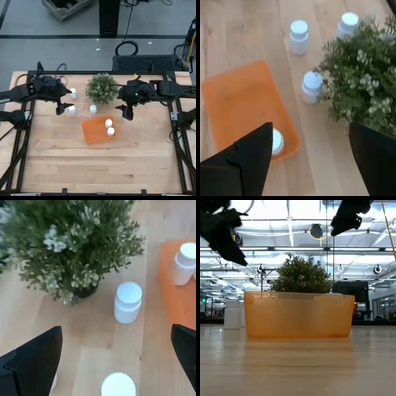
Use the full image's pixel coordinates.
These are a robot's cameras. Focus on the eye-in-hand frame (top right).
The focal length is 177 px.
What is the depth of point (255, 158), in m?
0.072
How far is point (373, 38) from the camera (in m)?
0.185
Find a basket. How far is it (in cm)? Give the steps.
Position in the image: (249, 106)
Endpoints: (212, 131), (283, 103)
Span in pixels = √((283 − 212)² + (131 − 103)²) = 76 px
Physical span ≈ 15.0 cm
Depth = focal length × physical span ÷ span in pixels = 177 × 15.0 ÷ 76 = 34.9 cm
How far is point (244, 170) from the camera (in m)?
0.062
